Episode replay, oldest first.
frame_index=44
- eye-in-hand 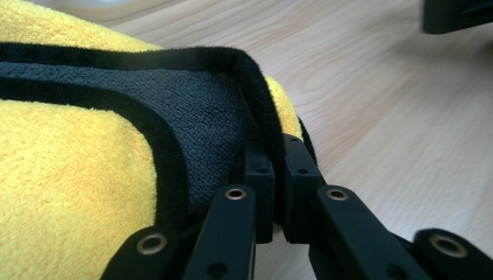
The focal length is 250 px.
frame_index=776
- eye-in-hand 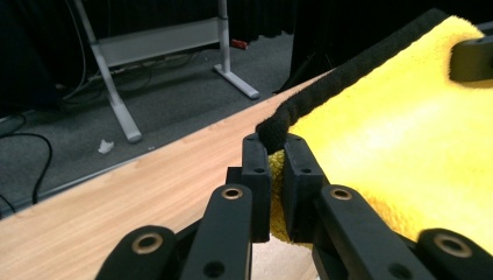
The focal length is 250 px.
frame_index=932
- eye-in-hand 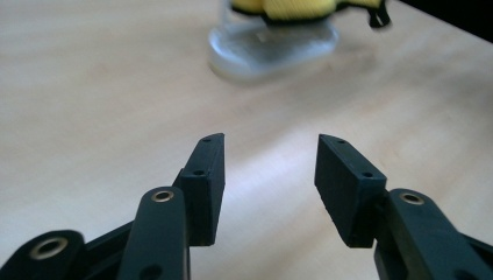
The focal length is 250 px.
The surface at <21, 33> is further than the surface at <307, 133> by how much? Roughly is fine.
3 cm
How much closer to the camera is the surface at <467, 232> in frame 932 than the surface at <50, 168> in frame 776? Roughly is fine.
96 cm
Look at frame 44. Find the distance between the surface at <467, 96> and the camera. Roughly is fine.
17 cm
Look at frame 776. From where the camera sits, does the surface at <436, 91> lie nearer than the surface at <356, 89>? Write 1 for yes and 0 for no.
0
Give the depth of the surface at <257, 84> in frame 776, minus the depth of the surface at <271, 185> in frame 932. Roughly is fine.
152 cm
